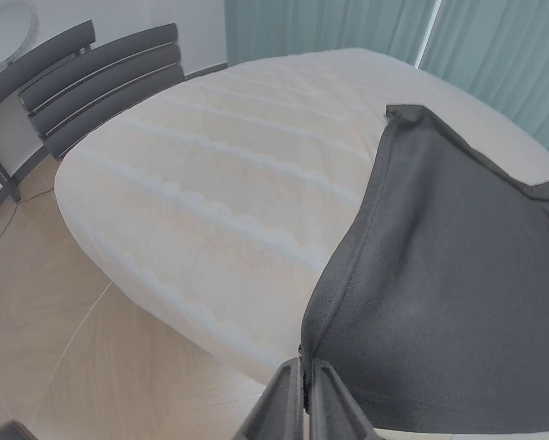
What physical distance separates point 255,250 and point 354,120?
0.25 metres

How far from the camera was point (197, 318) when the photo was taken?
0.13 metres

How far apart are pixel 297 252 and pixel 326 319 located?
2.12 inches

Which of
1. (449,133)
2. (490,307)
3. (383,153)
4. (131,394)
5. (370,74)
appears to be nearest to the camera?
(490,307)

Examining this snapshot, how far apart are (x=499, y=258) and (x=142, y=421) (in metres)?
0.76

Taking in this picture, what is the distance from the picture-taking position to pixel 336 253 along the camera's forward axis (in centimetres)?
14.1

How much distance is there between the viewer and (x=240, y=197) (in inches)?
7.17

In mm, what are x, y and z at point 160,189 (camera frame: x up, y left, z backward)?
(30, 107, -191)

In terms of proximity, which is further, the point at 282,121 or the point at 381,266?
the point at 282,121

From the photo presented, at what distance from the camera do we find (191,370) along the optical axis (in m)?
0.42

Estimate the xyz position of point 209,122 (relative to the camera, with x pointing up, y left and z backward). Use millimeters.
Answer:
(127, 85, -268)

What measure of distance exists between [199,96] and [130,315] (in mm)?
578

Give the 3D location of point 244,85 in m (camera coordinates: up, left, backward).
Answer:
(0.247, 0.061, -0.366)

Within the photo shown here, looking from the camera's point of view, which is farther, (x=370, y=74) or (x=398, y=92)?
(x=370, y=74)

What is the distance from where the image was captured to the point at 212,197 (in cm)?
18.3

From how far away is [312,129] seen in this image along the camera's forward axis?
25.8 centimetres

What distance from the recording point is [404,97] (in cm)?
40.6

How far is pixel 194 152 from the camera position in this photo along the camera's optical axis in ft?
0.74

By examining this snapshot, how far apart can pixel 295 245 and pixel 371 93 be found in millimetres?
411

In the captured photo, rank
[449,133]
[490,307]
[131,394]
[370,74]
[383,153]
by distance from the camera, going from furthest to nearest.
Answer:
[370,74] > [131,394] > [449,133] > [383,153] > [490,307]

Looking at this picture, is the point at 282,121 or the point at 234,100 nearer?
the point at 282,121

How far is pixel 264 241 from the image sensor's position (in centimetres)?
15.6

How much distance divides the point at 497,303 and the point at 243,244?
214 mm
